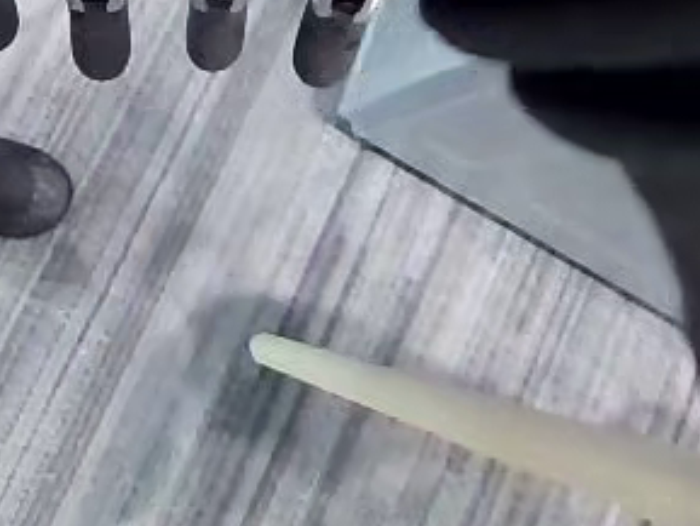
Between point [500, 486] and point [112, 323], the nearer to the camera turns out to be point [112, 323].
